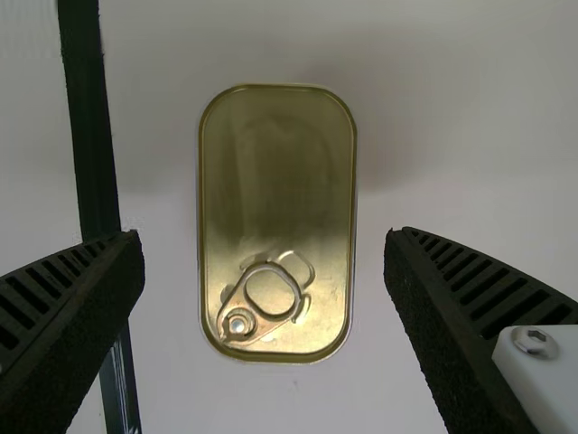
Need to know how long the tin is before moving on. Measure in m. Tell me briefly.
My estimate is 0.099 m.
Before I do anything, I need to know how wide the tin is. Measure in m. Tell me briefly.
roughly 0.056 m
